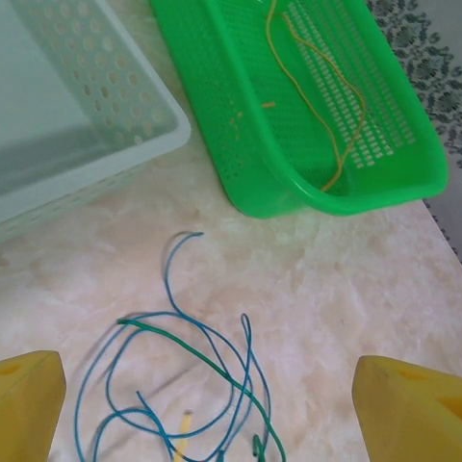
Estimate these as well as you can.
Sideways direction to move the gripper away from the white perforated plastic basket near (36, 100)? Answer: right
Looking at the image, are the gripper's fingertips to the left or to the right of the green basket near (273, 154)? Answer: left
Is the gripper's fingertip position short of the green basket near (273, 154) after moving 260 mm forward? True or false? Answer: False
